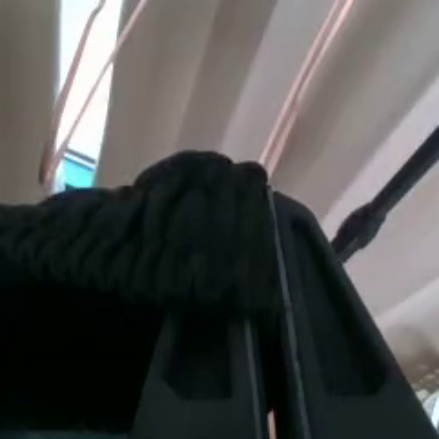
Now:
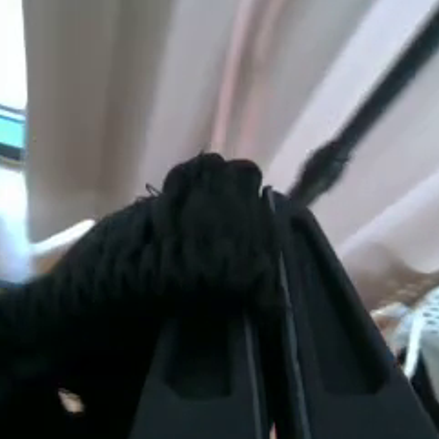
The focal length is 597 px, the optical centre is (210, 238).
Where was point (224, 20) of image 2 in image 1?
[289, 98]
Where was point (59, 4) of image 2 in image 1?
[149, 68]
